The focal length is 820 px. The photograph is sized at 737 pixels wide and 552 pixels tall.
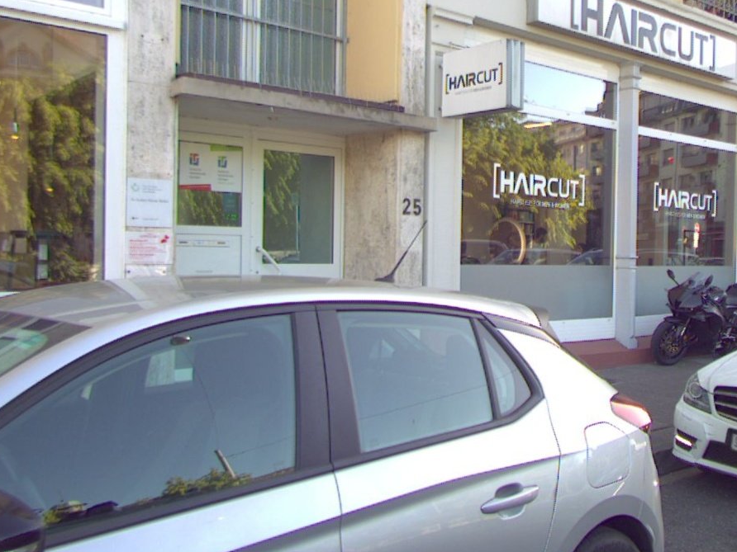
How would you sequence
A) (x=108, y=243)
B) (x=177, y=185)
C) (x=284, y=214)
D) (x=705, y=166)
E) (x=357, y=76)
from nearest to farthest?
1. (x=108, y=243)
2. (x=177, y=185)
3. (x=357, y=76)
4. (x=284, y=214)
5. (x=705, y=166)

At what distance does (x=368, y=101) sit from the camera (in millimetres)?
7222

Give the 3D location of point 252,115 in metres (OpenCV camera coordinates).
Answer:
(-1.04, -1.39, 7.51)

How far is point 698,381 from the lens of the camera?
5.60 m

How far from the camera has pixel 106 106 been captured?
610 centimetres

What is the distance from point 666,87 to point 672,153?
4.28 metres

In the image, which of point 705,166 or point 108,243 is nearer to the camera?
point 108,243

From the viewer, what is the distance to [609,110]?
9982mm

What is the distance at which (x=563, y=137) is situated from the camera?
1603 centimetres

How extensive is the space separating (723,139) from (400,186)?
19.8ft

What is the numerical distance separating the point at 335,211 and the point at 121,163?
2537mm

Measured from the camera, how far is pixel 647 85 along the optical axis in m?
10.2

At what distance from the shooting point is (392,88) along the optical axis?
771 centimetres

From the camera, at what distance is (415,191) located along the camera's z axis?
7.78 metres

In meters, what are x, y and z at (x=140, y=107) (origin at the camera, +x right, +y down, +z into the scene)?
(-1.68, -1.21, 6.23)

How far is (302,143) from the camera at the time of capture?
8.09 metres

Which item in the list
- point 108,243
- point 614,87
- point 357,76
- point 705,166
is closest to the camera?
point 108,243

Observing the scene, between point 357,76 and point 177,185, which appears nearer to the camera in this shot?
point 177,185

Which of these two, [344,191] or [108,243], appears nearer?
[108,243]

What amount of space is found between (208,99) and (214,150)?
0.80 metres

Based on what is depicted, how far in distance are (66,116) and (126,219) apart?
190 centimetres

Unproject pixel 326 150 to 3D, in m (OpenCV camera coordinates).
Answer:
(-0.41, -1.21, 8.25)

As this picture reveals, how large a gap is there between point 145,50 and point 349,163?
260 centimetres
